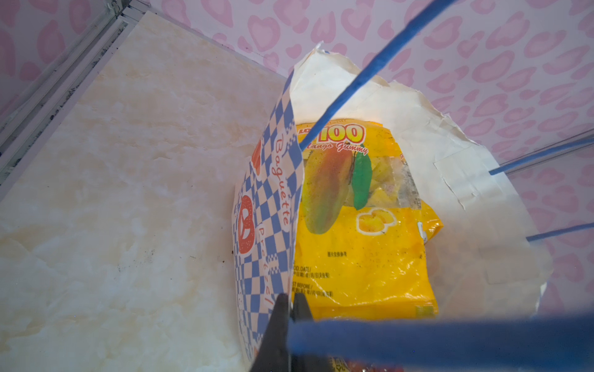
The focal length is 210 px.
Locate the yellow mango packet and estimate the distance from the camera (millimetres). (354, 232), 166 millimetres
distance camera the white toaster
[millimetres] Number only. white toaster not visible
